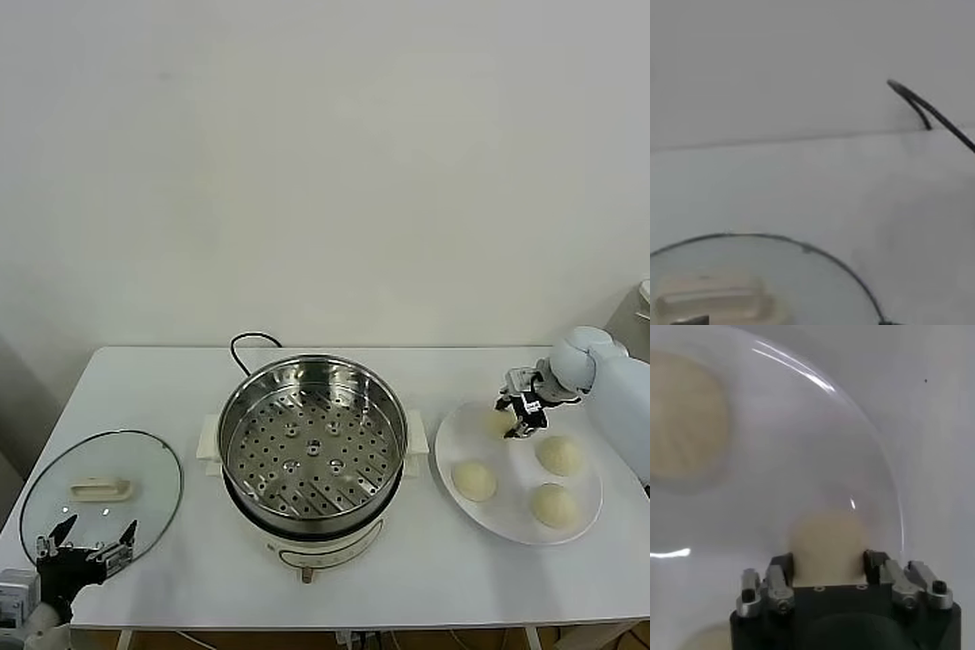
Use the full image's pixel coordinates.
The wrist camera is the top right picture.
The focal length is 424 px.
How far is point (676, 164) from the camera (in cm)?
62.8
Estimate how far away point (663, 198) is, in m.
0.557
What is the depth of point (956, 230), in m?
0.462
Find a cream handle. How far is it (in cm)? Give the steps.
Location: (719, 309)
Opposite edges: (652, 308), (781, 301)
Size in pixels = √((781 − 652)² + (308 − 301)²) = 129 px
Actual size ≈ 10.4 cm
Distance = focal length × actual size / size in pixels = 424 × 10.4 / 129 = 34.2 cm
